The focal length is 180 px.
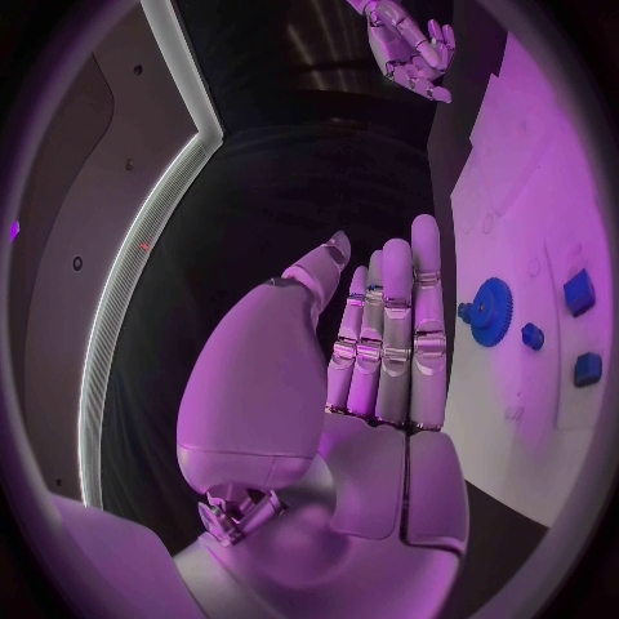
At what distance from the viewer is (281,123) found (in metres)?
1.01

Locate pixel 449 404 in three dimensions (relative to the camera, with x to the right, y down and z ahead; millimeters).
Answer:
(184, 101, 182)

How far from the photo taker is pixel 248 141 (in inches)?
42.08

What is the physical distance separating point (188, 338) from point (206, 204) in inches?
27.85

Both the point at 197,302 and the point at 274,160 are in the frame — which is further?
the point at 274,160

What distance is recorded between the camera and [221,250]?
0.77m

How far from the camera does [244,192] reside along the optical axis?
2.855 feet

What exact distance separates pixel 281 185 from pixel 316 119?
542 mm

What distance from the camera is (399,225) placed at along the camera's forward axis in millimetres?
634

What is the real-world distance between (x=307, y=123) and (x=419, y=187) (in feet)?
2.75

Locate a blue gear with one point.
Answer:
[491, 311]

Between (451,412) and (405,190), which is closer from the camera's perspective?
(451,412)

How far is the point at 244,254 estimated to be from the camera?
28.77 inches

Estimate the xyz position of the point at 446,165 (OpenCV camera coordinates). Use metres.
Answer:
(0.315, -0.273, 0.288)

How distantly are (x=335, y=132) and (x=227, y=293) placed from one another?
0.97 metres

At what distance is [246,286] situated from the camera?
677mm

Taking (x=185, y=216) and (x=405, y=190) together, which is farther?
(x=185, y=216)

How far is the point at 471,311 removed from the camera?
0.16m
